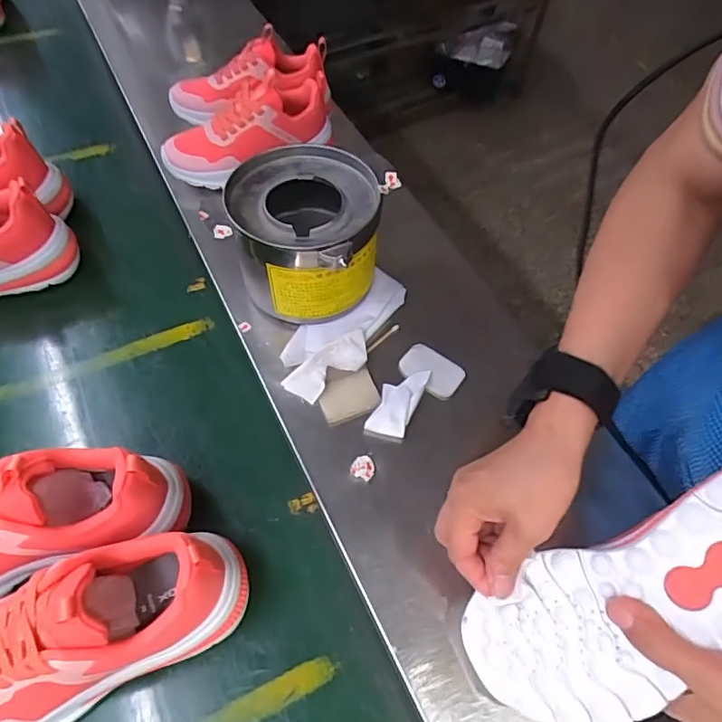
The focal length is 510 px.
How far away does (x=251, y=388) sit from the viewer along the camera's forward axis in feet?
1.69

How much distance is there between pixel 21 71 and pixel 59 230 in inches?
18.04

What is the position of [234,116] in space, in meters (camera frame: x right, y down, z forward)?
(-0.144, -0.280, 0.586)

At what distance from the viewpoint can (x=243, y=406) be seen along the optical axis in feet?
1.65

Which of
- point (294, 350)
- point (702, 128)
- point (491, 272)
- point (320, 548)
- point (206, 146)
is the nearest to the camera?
point (702, 128)

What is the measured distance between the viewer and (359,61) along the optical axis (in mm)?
1627

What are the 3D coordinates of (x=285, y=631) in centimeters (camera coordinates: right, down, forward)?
(-5.9, 21.2, 40.2)

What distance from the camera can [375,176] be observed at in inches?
19.03

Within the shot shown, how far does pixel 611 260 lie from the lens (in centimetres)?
33.0

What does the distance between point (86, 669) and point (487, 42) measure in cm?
202.2

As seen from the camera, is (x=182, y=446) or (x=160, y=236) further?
(x=160, y=236)

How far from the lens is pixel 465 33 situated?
1.69 meters

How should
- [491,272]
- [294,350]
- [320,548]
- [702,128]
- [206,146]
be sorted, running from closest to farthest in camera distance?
[702,128] < [320,548] < [294,350] < [206,146] < [491,272]

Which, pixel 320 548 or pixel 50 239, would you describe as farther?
pixel 50 239

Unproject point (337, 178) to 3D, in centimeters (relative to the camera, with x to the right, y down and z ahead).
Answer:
(-2.3, -17.8, 50.2)

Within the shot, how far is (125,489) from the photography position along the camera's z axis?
35.5cm

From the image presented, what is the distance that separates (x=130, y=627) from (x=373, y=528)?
189mm

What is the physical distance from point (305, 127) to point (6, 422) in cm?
45.0

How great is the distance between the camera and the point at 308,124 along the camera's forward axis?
2.009 ft

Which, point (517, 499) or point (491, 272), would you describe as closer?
point (517, 499)

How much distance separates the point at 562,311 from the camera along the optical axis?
4.699ft

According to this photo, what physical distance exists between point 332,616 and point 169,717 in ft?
0.43

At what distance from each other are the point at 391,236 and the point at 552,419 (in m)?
0.33
